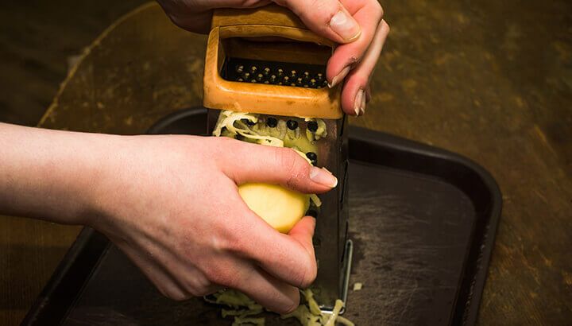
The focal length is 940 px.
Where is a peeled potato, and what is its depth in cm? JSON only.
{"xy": [275, 204], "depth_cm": 54.3}
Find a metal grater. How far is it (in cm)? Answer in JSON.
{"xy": [289, 95], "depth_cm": 54.4}
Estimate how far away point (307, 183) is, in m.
0.529
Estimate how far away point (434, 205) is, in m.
0.714
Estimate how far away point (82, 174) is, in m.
0.511
